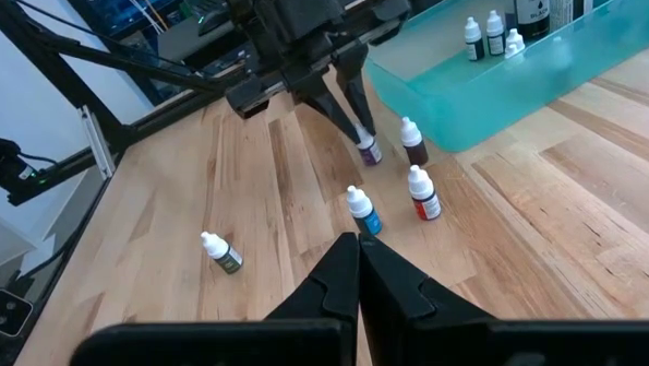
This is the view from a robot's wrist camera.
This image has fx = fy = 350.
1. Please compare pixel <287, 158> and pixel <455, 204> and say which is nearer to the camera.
Pixel <455, 204>.
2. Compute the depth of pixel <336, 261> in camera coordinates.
82 millimeters.
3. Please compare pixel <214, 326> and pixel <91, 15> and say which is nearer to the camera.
Pixel <214, 326>.
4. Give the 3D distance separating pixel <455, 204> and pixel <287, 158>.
223 millimeters.
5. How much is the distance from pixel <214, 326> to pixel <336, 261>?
49 millimeters.
